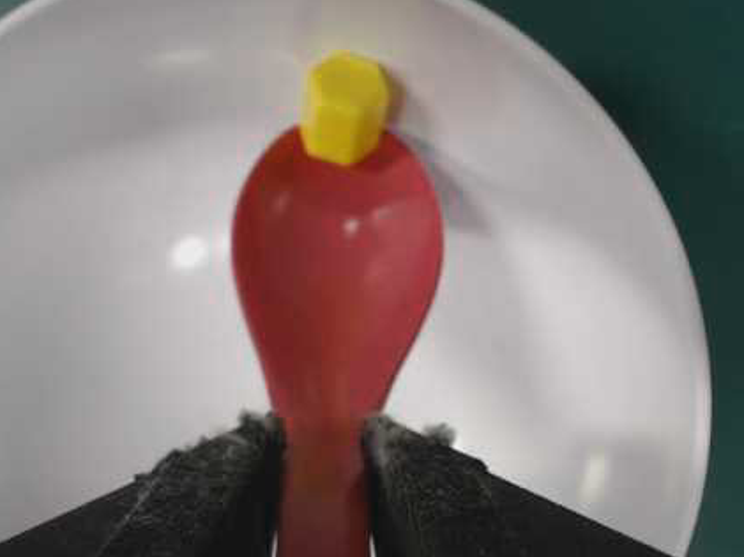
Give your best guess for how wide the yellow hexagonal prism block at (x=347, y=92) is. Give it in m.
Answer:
0.014 meters
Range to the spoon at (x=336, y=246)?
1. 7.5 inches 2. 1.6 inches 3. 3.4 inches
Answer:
1. 7.5 inches
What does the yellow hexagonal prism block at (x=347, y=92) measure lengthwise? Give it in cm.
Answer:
2.0 centimeters
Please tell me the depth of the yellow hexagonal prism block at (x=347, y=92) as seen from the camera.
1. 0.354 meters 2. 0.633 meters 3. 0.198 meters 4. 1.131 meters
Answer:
3. 0.198 meters
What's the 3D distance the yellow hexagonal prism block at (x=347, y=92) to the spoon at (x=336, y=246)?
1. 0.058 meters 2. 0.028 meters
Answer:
2. 0.028 meters
